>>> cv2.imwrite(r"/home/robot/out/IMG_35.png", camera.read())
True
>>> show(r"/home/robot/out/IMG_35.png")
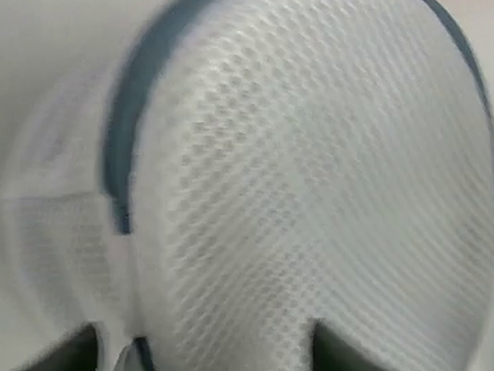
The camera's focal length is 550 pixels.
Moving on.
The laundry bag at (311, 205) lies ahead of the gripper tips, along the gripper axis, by 31 millimetres.
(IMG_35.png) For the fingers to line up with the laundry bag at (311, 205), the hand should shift 31 millimetres right.
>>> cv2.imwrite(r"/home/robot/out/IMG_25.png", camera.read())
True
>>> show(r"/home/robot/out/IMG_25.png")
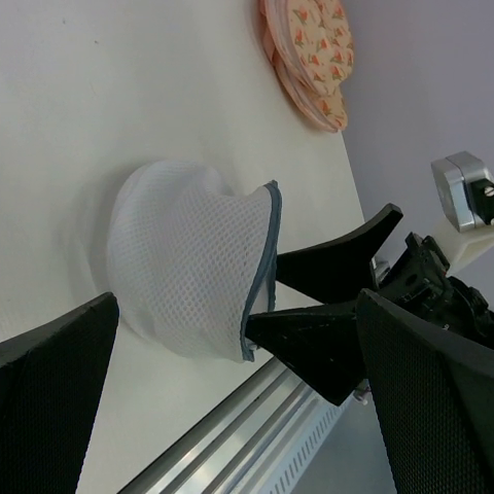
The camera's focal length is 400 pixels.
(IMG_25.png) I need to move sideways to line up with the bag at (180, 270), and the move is 37 millimetres left.
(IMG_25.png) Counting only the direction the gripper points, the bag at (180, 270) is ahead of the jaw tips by 80 millimetres.
